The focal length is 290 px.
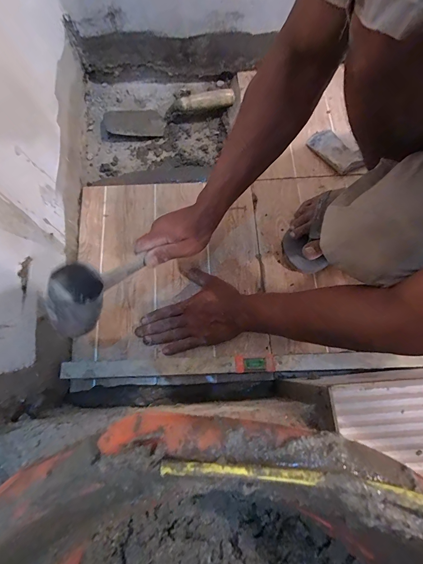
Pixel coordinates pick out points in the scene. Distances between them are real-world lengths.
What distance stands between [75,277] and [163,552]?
0.25 meters

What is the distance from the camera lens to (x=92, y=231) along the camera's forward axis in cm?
57.2

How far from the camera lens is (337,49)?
0.36 meters

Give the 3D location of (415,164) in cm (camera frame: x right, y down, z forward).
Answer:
(21.7, -12.6, 31.5)

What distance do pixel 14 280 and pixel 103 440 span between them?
1.025 ft

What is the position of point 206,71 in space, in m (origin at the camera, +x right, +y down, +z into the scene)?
(-0.013, -0.509, 0.704)

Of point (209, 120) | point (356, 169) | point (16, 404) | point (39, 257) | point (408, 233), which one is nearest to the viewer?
point (408, 233)

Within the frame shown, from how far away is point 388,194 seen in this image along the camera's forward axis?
307 mm

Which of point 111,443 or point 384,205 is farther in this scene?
point 384,205

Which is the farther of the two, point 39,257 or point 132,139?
point 132,139

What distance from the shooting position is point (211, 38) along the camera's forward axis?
64.0cm

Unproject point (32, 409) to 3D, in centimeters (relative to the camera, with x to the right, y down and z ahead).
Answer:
(-24.0, 17.0, 39.2)

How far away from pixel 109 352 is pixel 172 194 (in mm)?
333

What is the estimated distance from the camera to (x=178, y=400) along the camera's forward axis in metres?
0.47

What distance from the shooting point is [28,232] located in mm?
398

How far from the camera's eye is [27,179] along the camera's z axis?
0.41 meters

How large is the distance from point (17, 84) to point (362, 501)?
0.60 meters

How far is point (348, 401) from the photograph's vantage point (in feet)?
0.87

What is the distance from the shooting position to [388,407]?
266 millimetres

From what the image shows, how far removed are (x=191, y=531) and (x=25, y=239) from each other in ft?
1.24

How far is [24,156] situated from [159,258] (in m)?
0.23

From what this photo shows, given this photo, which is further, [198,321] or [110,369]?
[198,321]

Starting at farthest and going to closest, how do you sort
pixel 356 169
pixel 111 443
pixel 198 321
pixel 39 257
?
pixel 356 169 → pixel 198 321 → pixel 39 257 → pixel 111 443
